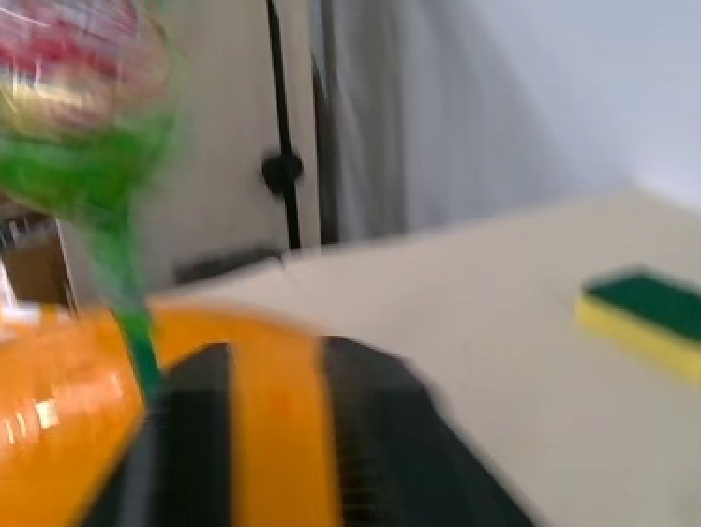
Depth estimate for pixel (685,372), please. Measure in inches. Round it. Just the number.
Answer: 20
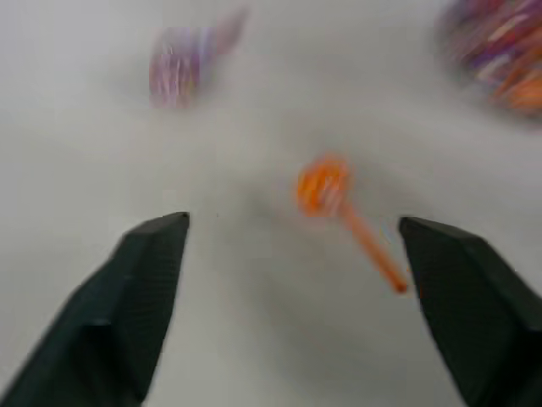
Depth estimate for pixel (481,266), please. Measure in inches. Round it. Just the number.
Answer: 3
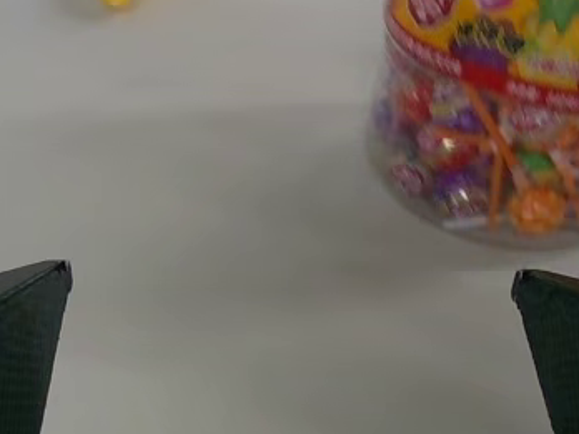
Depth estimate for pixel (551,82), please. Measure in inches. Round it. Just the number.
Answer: 9
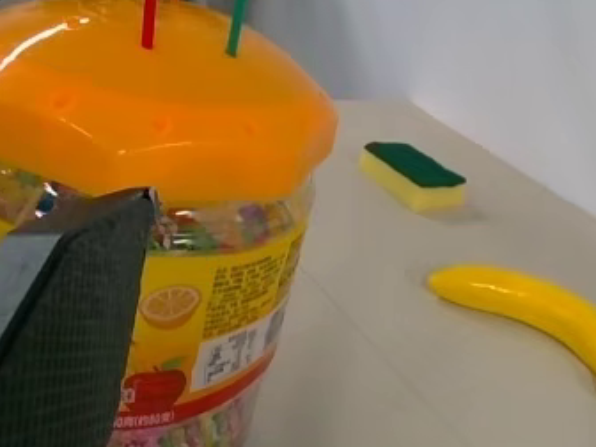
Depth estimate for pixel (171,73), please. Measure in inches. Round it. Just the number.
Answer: 9
